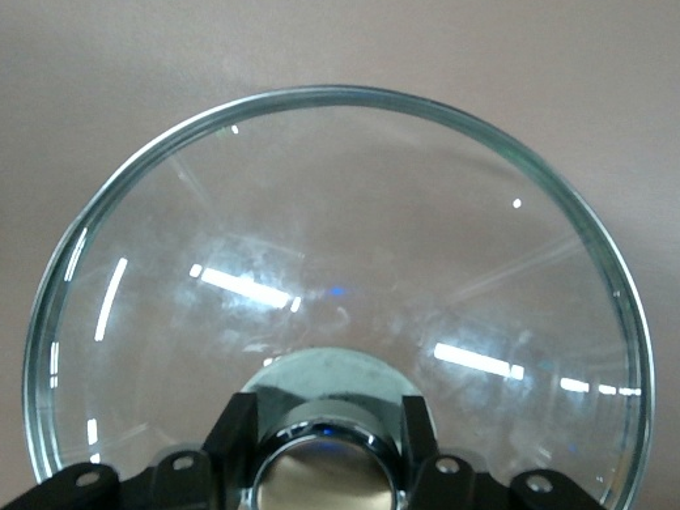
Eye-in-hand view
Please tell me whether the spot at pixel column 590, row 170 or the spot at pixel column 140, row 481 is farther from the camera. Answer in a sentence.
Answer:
Ranking the spot at pixel column 590, row 170 and the spot at pixel column 140, row 481 by depth, the farther comes out as the spot at pixel column 590, row 170.
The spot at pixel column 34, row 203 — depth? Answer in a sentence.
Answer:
In this image, the depth of the spot at pixel column 34, row 203 is roughly 0.347 m.
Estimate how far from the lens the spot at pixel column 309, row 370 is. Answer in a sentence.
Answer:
The camera is separated from the spot at pixel column 309, row 370 by 0.160 m.
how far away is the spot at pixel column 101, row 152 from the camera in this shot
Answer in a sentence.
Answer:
Along the camera's viewing axis, the spot at pixel column 101, row 152 is 0.336 m out.
